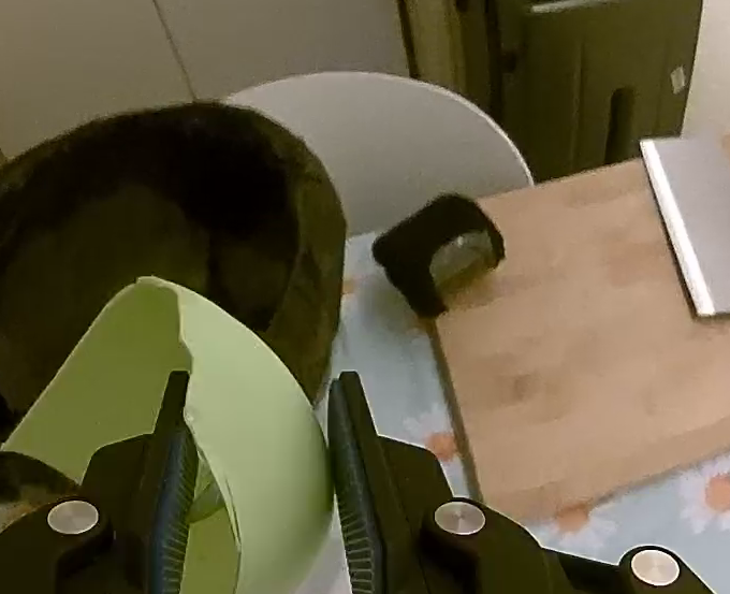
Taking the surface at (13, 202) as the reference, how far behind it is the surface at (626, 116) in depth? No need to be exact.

Just about 663 mm.

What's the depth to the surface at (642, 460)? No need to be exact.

About 385 mm.

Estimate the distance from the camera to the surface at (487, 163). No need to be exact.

Its depth is about 547 mm.

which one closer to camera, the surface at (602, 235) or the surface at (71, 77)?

Going with the surface at (602, 235).

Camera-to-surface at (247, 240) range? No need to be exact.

The surface at (247, 240) sits about 468 mm away.

